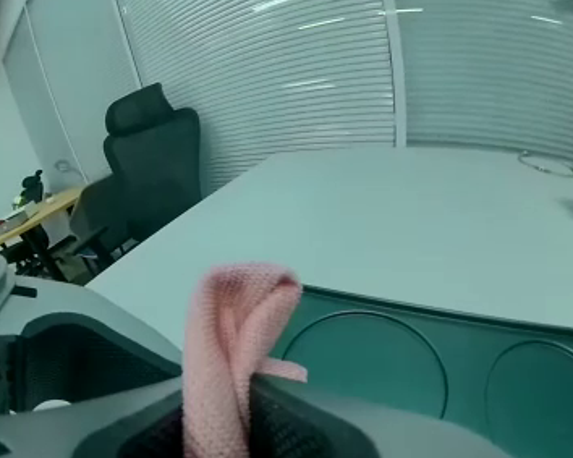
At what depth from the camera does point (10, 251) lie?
4.334 feet

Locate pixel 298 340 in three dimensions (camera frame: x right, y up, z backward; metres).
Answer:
(0.008, -0.062, -0.129)

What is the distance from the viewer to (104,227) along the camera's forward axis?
3.007 feet

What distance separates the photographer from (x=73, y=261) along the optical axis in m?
1.796

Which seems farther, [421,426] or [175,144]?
[175,144]

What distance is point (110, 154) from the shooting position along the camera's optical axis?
36.73 inches

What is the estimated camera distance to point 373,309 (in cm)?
14.0

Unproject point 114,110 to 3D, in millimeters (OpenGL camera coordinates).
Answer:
(-721, 538, -844)

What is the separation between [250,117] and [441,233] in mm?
779

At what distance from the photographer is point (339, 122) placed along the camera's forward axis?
786 mm

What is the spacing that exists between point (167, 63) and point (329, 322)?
3.801 ft

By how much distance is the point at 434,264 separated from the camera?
0.268 meters

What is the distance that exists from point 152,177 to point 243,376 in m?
1.064

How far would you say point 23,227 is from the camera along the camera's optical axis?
0.877m

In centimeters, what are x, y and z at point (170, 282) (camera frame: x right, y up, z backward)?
(-15.5, -7.2, -29.8)

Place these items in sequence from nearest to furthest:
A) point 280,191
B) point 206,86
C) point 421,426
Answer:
point 421,426, point 280,191, point 206,86

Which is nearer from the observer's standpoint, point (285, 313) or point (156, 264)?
point (285, 313)

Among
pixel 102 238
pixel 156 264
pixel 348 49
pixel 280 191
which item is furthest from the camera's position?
pixel 102 238

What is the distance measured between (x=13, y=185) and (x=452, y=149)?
10.935ft

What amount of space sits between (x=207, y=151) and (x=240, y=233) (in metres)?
0.763

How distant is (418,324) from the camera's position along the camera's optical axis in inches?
4.98

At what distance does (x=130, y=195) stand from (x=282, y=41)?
2.932ft
